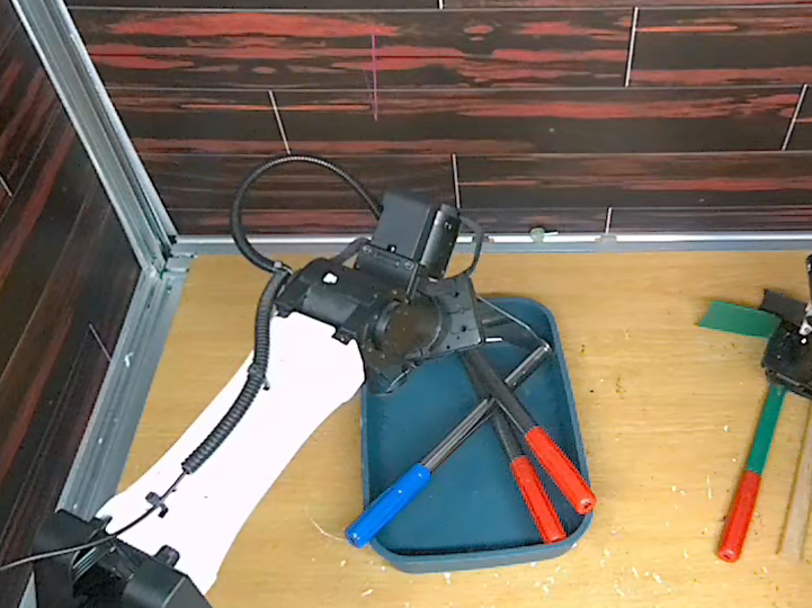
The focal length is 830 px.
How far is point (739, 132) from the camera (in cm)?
108.7
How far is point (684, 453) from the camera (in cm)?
100.9
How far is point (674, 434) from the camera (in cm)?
102.0
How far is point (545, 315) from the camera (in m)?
1.06
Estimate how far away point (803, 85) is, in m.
1.05
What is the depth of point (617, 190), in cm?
119.0
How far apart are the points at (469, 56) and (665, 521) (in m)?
0.60
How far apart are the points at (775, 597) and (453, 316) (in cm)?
48.3
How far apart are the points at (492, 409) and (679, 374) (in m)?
0.27
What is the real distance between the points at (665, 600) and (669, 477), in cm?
15.3
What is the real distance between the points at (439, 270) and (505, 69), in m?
0.47
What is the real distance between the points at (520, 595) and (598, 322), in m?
0.39
